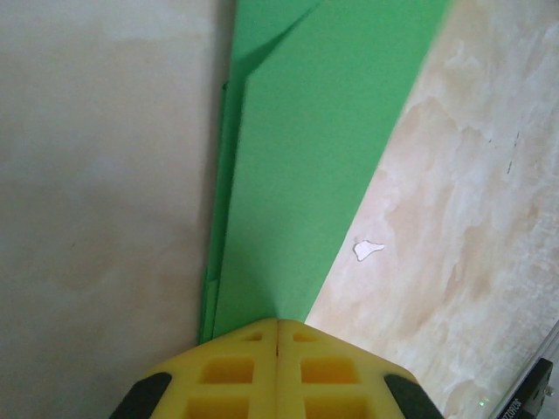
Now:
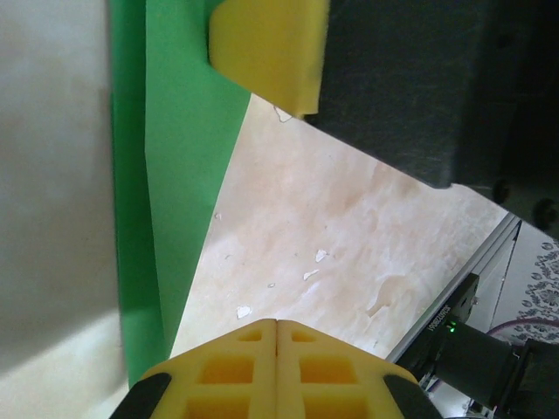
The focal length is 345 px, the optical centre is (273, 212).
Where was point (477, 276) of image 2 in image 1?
[549, 362]
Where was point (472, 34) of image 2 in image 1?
out of view
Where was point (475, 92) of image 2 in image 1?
out of view
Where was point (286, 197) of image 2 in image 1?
[359, 333]
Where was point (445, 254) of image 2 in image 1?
[515, 346]
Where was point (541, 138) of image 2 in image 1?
out of view
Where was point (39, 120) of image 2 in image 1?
[123, 322]
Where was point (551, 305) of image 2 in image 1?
out of view
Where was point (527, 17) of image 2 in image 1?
out of view
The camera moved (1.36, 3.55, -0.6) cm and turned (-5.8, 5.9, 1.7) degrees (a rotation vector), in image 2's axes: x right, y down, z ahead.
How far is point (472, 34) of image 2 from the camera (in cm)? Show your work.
Match in image 1: out of view, so can't triangulate
Depth ≈ 6.3 cm
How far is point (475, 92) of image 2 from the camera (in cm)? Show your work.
Match in image 1: out of view, so can't triangulate
Depth ≈ 7.0 cm
